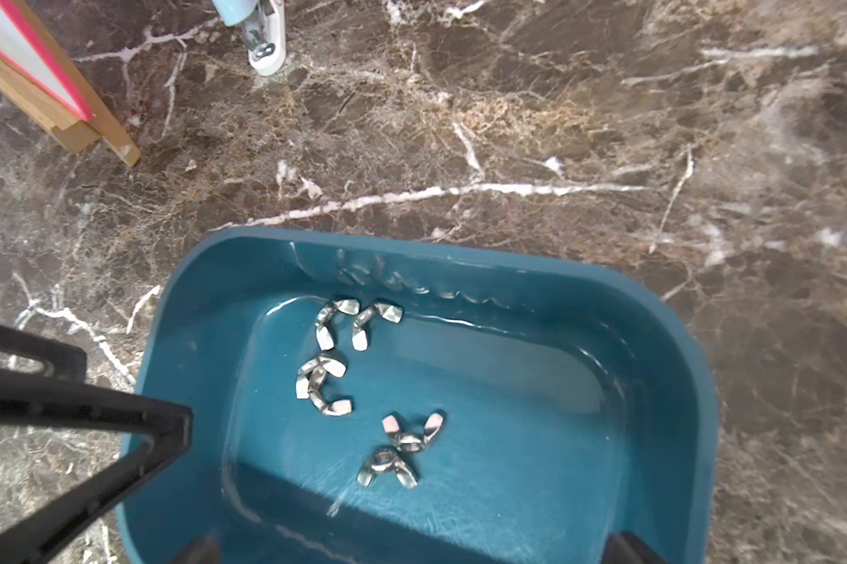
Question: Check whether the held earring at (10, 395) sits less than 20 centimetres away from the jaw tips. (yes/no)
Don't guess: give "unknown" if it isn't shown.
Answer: unknown

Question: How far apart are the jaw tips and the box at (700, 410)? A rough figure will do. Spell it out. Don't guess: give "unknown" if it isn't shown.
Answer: Ten centimetres.

